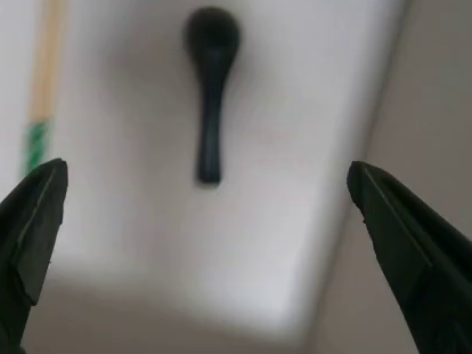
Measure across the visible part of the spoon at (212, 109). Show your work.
Real size ≈ 14.0 cm
Opposite edges: (212, 7), (212, 184)
Size in pixels = 184 - 7 = 177 px
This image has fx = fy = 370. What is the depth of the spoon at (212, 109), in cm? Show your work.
Distance = focal length · real size / size in pixels = 370 · 14.0 / 177 = 29.3 cm
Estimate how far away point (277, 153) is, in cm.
31.8
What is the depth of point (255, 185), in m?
0.320
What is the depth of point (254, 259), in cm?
32.4
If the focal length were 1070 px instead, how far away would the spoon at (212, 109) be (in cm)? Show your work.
Distance = focal length · real size / size in pixels = 1070 · 14.0 / 177 = 84.6 cm
